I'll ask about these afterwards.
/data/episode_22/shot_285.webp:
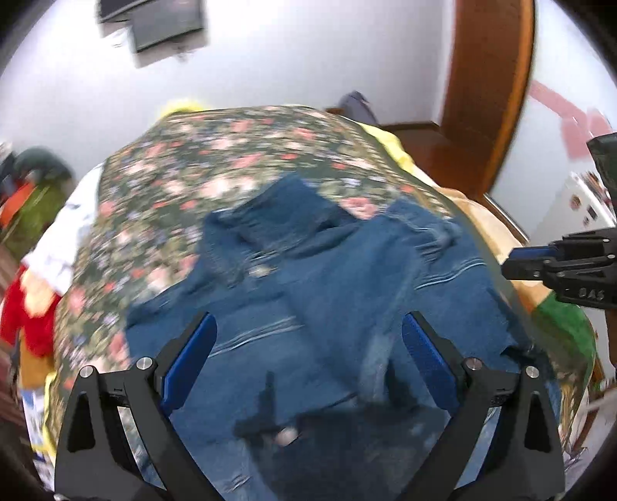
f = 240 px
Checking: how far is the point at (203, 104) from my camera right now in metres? 1.114 m
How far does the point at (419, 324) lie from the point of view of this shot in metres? 0.094 m
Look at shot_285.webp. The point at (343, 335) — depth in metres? 0.221 m
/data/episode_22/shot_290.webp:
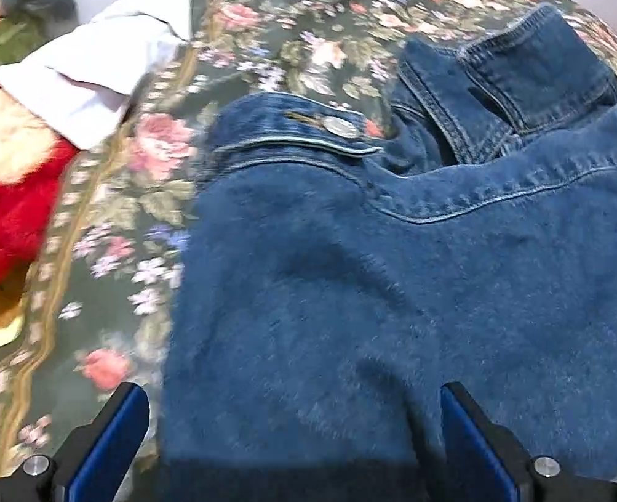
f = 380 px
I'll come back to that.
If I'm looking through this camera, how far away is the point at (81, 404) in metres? 0.127 m
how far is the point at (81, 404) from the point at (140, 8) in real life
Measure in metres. 0.566 m
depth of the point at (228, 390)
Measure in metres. 0.106 m
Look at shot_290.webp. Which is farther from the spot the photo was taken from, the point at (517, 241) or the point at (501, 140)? The point at (501, 140)
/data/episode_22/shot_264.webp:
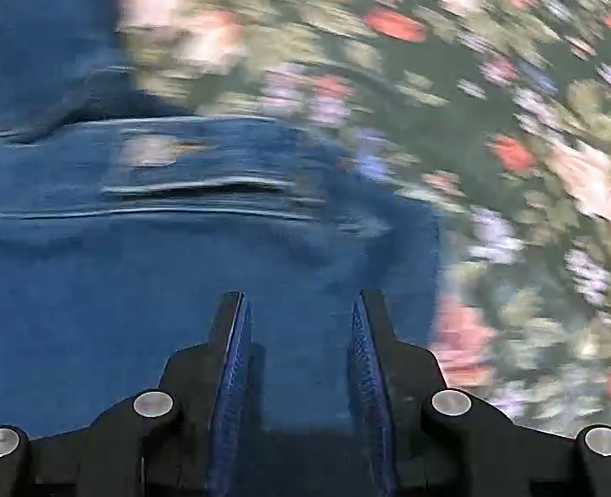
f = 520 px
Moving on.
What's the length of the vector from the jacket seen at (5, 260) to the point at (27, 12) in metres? 0.120 m
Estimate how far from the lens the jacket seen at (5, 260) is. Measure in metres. 0.217 m
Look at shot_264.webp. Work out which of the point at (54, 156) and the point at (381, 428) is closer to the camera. The point at (381, 428)
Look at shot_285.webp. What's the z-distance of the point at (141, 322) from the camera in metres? 0.259 m
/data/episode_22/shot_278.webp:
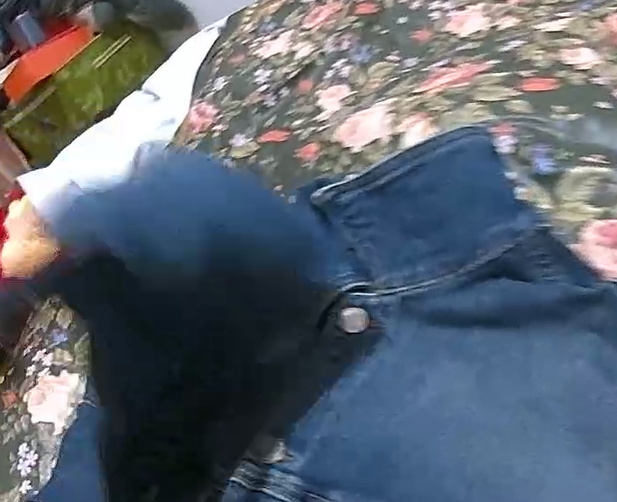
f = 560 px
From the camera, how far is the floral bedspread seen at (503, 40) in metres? 0.460 m
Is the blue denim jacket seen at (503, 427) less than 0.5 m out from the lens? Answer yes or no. Yes
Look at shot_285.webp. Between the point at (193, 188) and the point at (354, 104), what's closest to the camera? The point at (193, 188)
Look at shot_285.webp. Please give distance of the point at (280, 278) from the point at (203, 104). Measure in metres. 1.355 m
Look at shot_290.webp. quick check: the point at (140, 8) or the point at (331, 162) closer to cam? The point at (331, 162)
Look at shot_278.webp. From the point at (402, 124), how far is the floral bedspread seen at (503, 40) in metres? 0.150 m
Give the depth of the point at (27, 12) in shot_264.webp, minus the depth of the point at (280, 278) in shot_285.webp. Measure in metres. -0.087 m
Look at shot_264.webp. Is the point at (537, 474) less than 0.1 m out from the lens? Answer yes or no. Yes
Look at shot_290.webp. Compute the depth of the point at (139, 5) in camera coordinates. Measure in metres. 0.458 m
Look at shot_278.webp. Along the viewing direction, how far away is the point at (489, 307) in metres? 0.282 m
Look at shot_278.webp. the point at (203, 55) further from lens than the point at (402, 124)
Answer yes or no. Yes
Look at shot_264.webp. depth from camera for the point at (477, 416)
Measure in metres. 0.077 m
